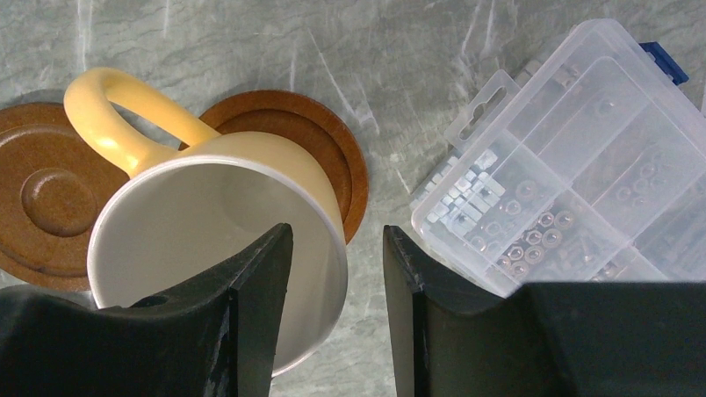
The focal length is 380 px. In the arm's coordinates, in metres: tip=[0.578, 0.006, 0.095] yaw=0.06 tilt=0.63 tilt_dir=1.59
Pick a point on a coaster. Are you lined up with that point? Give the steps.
Coaster: at (46, 184)
Where the gripper would land if it went straight down: (337, 232)
Offset right in the image ≈ -0.164 m
Offset up in the image ≈ 0.005 m
Image right, in the arm's axes = (cos(yaw), sin(yaw)) = (cos(0.06), sin(0.06)) = (0.998, 0.060)
Image up, in the arm's axes = (-sin(yaw), cos(yaw)) = (-0.060, 0.998)
Move = offset right × image right + offset up × image up = -0.164 × (0.998, 0.060) + 0.005 × (-0.060, 0.998) = (-0.164, -0.005) m
Target = tip + move = (0.578, 0.006) + (-0.164, -0.005) = (0.414, 0.001) m
Length of the move = √((-0.164)² + (-0.005)²) = 0.164 m
Lined up (within 0.02 m)? 0.164 ≥ 0.02, so no
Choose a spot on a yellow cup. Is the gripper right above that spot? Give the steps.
Yellow cup: at (206, 194)
Where the gripper would land if it went straight down: (337, 232)
Offset right in the image ≈ -0.064 m
Offset up in the image ≈ 0.006 m
Image right, in the arm's axes = (cos(yaw), sin(yaw)) = (cos(0.06), sin(0.06)) = (0.998, 0.060)
Image up, in the arm's axes = (-sin(yaw), cos(yaw)) = (-0.060, 0.998)
Move = offset right × image right + offset up × image up = -0.064 × (0.998, 0.060) + 0.006 × (-0.060, 0.998) = (-0.064, 0.002) m
Target = tip + move = (0.578, 0.006) + (-0.064, 0.002) = (0.514, 0.008) m
Length of the move = √((-0.064)² + 0.002²) = 0.064 m
Lined up (within 0.02 m)? 0.064 ≥ 0.02, so no
